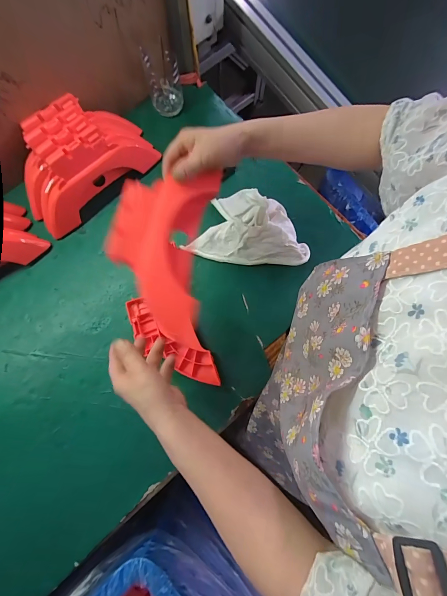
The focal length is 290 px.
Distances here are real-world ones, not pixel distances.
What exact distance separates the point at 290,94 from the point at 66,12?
0.411m

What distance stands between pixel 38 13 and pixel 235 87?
112.2 cm

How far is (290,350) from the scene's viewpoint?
31.7 centimetres

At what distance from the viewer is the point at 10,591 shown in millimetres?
388

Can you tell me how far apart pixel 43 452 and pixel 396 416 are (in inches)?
19.93

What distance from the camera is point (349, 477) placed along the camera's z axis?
184 mm

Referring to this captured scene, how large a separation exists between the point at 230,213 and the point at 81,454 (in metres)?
0.473

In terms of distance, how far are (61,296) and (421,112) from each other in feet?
1.832

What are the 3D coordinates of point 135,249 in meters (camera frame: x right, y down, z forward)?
(-0.104, -0.057, 0.339)

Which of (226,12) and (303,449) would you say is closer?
(303,449)

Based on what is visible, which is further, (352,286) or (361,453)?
(352,286)

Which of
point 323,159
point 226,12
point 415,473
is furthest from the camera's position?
point 226,12

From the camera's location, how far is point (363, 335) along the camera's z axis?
0.215m

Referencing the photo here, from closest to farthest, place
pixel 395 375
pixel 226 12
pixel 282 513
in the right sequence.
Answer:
1. pixel 395 375
2. pixel 282 513
3. pixel 226 12

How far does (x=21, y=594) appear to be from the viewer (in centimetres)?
39.0

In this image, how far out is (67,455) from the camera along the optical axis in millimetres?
448

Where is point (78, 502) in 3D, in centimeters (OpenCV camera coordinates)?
(-21.7, 30.6, 42.8)

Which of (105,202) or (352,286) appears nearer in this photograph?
(352,286)

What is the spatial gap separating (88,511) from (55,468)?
0.082m

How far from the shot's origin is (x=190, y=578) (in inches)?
16.90

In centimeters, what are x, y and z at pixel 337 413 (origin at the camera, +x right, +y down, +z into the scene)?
(8.3, 8.4, 21.0)

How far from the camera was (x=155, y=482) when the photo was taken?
0.444 meters

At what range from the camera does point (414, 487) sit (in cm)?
15.5
